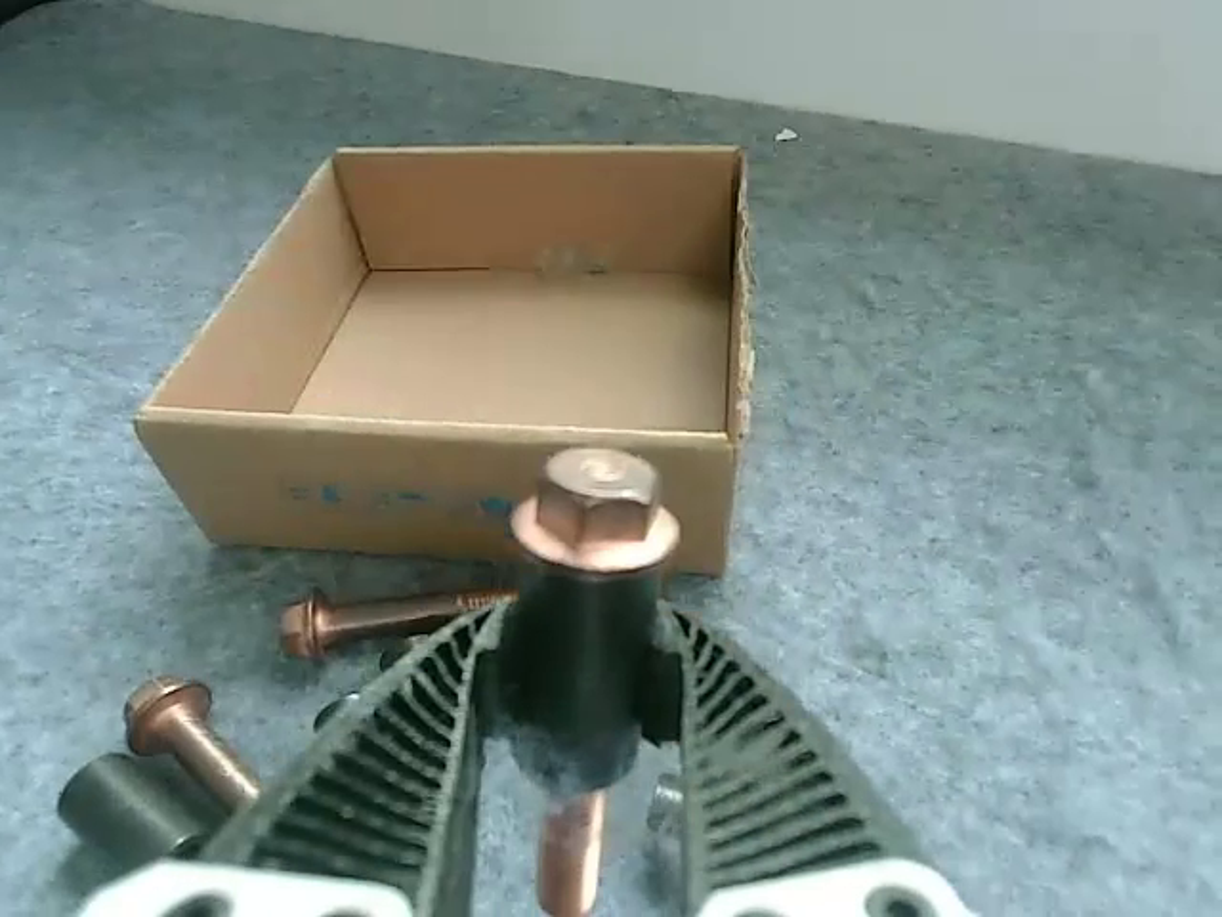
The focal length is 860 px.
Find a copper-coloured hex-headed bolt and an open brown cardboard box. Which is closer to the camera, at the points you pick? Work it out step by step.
Copper-coloured hex-headed bolt: pixel (596, 512), depth ≈ 10.0 cm
Open brown cardboard box: pixel (384, 488), depth ≈ 23.1 cm
Compare the depths: 10.0 < 23.1
Closer to the camera: copper-coloured hex-headed bolt
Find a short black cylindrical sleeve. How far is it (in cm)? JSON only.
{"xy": [575, 602], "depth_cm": 10.3}
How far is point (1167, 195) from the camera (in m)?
0.38
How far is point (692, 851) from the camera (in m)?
0.08
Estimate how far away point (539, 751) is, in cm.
11.5
